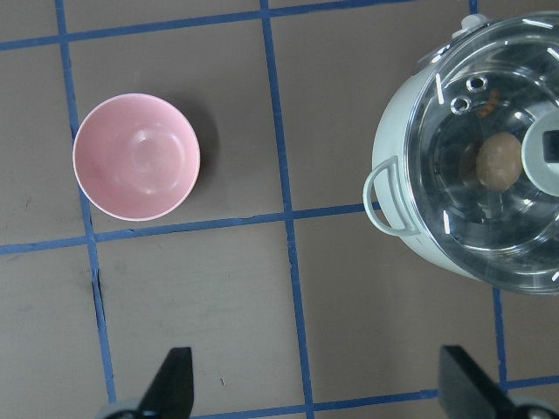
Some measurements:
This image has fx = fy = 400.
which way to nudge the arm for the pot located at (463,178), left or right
Right
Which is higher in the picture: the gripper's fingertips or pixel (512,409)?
The gripper's fingertips
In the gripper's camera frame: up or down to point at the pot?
Up
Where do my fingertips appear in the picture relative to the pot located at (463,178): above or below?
Below
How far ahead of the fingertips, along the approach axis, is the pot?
Roughly 252 mm
